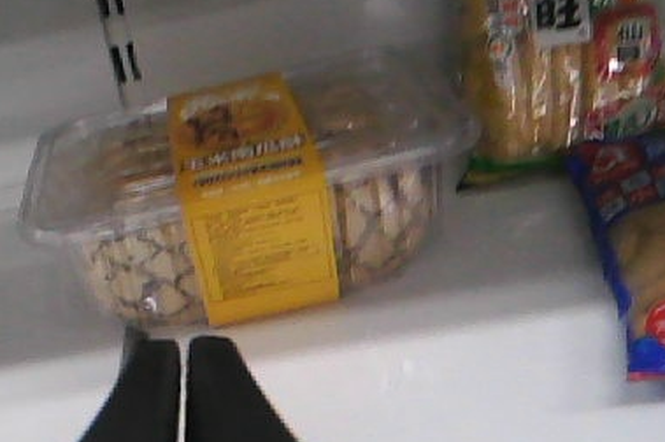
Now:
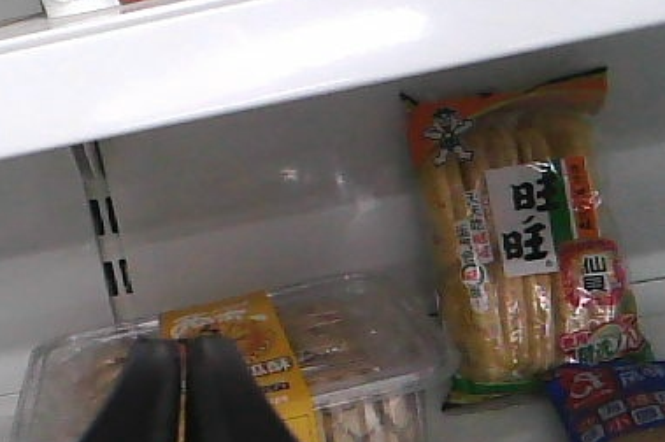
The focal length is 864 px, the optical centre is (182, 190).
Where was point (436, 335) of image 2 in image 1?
[456, 109]
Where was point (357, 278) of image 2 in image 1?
[375, 55]
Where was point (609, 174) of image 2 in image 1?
out of view
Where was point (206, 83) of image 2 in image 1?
out of view
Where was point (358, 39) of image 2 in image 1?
out of view
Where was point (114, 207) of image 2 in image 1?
out of view
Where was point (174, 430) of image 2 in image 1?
on the gripper
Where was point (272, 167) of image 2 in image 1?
out of view
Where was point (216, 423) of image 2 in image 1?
on the gripper
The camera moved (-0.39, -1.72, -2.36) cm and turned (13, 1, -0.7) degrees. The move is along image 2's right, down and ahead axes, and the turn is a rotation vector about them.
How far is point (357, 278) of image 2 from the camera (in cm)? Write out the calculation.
Match in image 1: (375, 55)
Lens distortion: small
With the camera's turn undone = (375, 55) rotated by (-13, -1, 0.7) degrees = (358, 255)
Disparity in y = 255 - 278 = -23 px
Pixels from centre = 255 - 190 = 65 px
Depth = (focal length * move down - pixels from centre * move ahead) / disparity = (864 * (-1.72) - 65 * (-2.36)) / (-23) = (-1486.08 - (-153.4)) / (-23) = -1332.68 / (-23) = 57.9 cm
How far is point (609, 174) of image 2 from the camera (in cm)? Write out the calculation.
Match in image 1: out of view, so can't triangulate
Depth: about 62.2 cm
